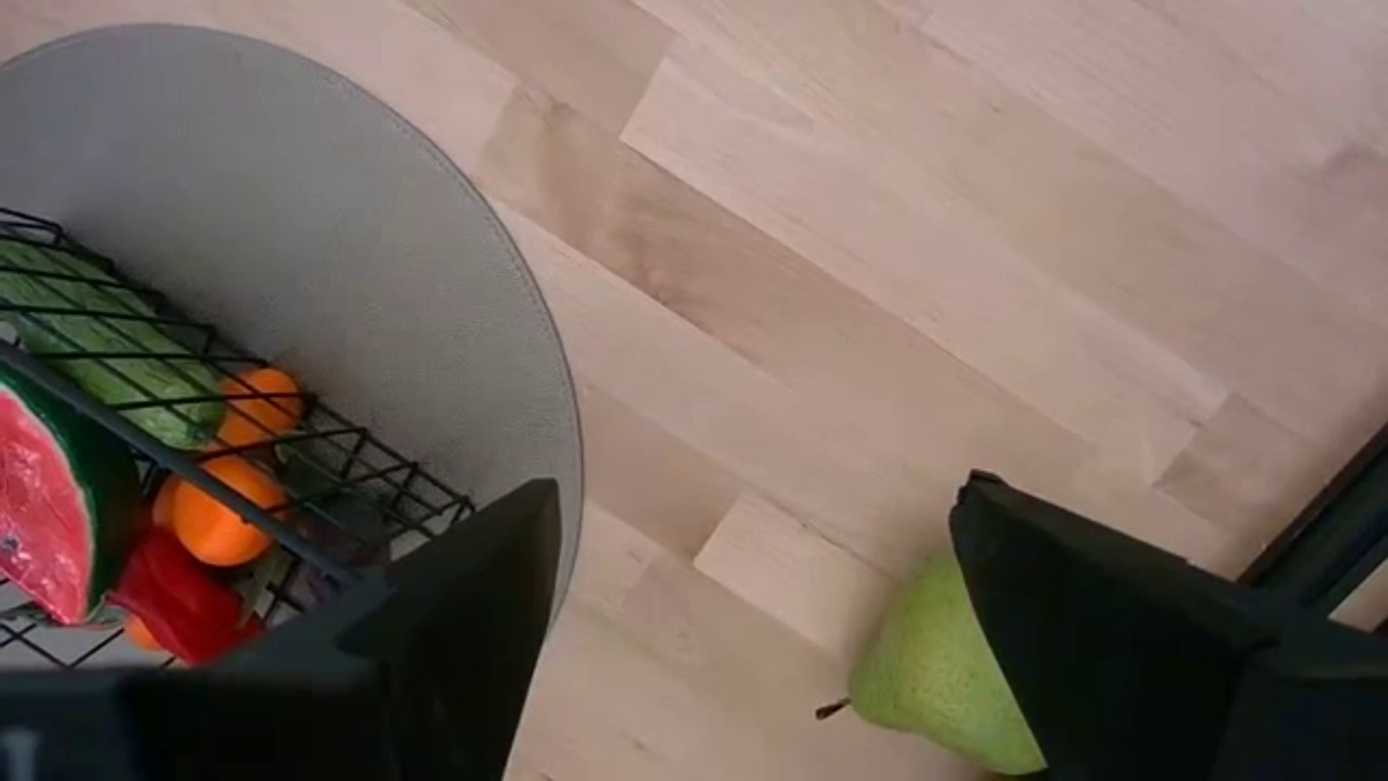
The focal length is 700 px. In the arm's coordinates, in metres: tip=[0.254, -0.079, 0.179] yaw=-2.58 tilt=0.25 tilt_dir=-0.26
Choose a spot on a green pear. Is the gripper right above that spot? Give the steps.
Green pear: at (944, 673)
Going straight down, the gripper lands at: (802, 350)
Offset right in the image ~ 0.055 m
Offset up in the image ~ -0.106 m
Image right, in the arm's axes = (cos(yaw), sin(yaw)) = (cos(-2.58), sin(-2.58)) = (-0.846, -0.533)
Image up, in the arm's axes = (-sin(yaw), cos(yaw)) = (0.533, -0.846)
Move = offset right * image right + offset up * image up = 0.055 * (-0.846, -0.533) + (-0.106) * (0.533, -0.846) = (-0.103, 0.060) m
New position = tip + move = (0.254, -0.079) + (-0.103, 0.060) = (0.151, -0.019) m
Distance to move = sqrt((-0.103)**2 + 0.060**2) = 0.119 m
Lined up (within 0.02 m)? 0.119 >= 0.02, so no
